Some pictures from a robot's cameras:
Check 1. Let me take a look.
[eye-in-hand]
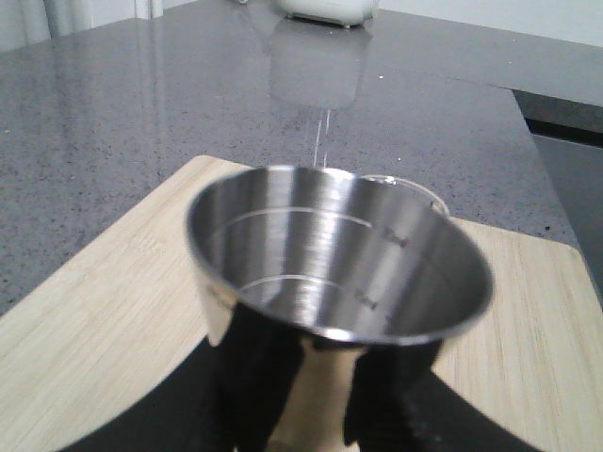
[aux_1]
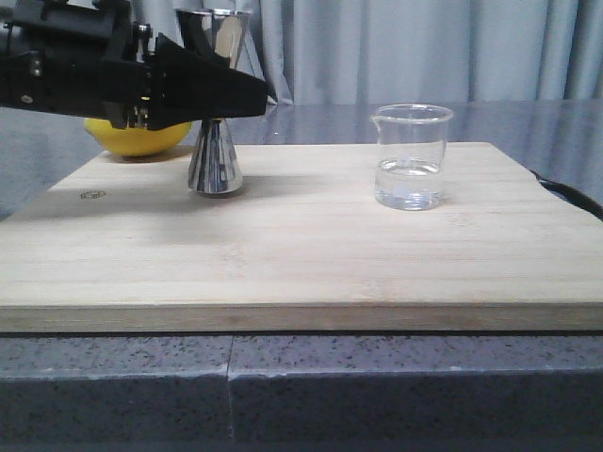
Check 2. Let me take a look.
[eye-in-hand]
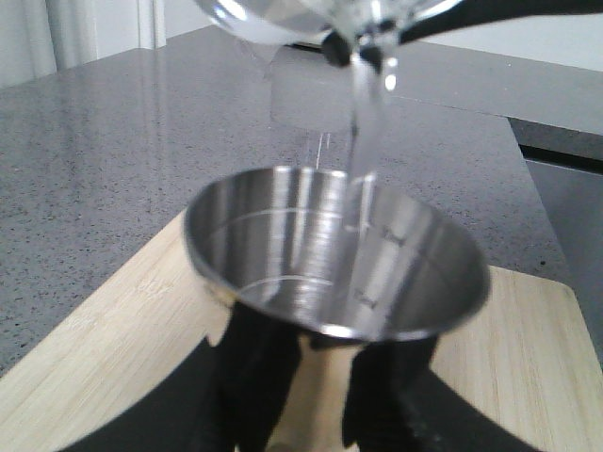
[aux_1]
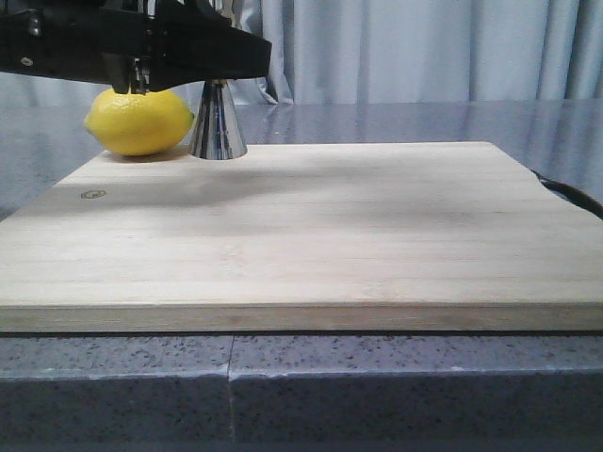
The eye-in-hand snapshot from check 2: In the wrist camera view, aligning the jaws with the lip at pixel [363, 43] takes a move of 1.2 cm right and 7.0 cm up.
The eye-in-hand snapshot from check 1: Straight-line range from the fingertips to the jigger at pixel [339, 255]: 2.9 cm.
